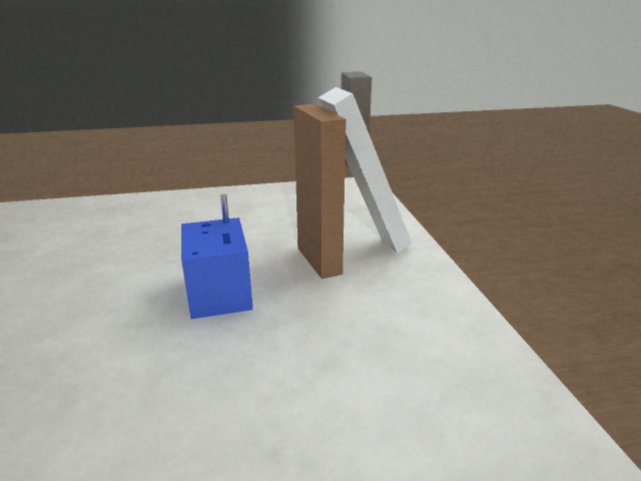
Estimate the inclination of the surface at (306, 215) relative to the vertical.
0°.
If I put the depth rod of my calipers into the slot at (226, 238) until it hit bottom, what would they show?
12 mm.
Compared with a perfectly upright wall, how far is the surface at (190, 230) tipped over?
90°.
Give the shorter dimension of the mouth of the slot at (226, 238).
8 mm.
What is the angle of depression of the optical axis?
27°.
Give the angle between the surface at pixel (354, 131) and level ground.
90°.
